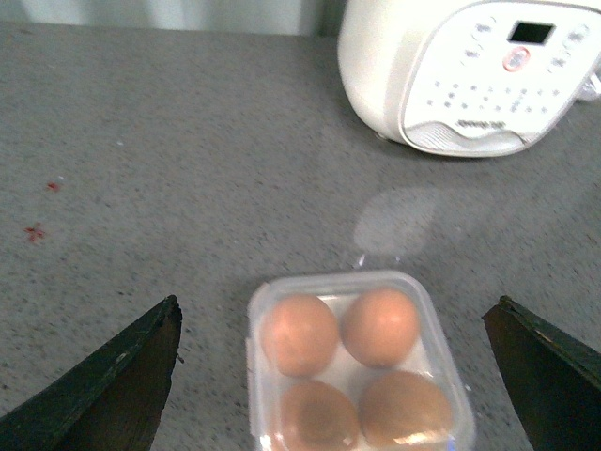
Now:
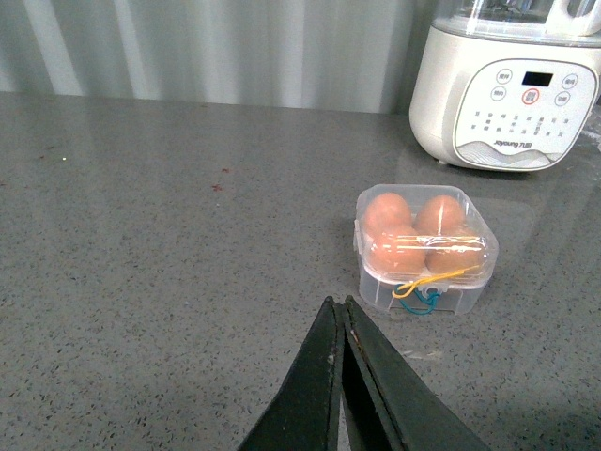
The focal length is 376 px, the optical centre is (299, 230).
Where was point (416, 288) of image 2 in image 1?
out of view
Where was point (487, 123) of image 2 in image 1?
[450, 98]
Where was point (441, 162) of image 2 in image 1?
[381, 136]
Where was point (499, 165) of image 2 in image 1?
[458, 151]
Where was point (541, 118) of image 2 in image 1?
[524, 90]
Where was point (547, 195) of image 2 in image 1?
[514, 187]
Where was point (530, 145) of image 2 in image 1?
[502, 124]
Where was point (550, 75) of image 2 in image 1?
[550, 27]
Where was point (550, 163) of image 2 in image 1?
[524, 145]
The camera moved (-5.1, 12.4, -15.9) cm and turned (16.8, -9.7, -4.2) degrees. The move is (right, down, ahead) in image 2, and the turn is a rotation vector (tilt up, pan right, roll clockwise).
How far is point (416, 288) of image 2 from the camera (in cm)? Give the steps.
In image 1: out of view, so can't triangulate
Estimated depth ≈ 27.6 cm
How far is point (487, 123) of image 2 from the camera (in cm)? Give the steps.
In image 1: (450, 98)
Lens distortion: small
Corrected for the turn = (450, 98) rotated by (-16.8, 9.7, 4.2) degrees = (525, 221)
Shift in y = 221 - 123 = 98 px
Pixels from centre = 221 - 230 = -9 px
Depth = (focal length * move down - pixels from centre * move ahead) / shift = (376 * 12.4 - (-9) * (-15.9)) / 98 = (4662.4 - 143.1) / 98 = 4519.3 / 98 = 46.1 cm
